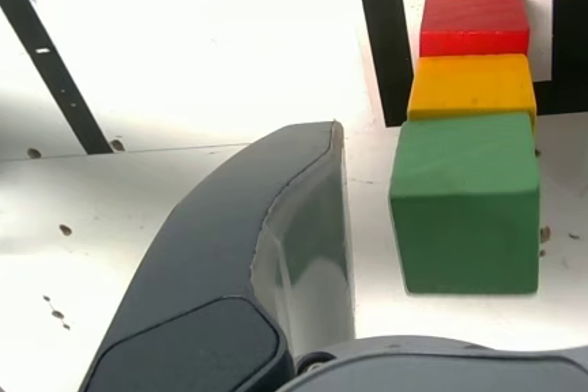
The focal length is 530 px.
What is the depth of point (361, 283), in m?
0.350
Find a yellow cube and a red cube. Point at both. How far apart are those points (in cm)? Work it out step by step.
Yellow cube: pixel (453, 86), depth ≈ 18.1 cm
Red cube: pixel (463, 25), depth ≈ 20.0 cm
Offset in the image plane ≈ 2.8 cm
Depth offset = 20.0 − 18.1 = 1.9 cm
Straight-line distance = √(offset in the image plane² + depth offset²) = √(2.8² + 1.9²) = 3.4 cm
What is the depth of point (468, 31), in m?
0.195
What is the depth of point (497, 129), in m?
0.154
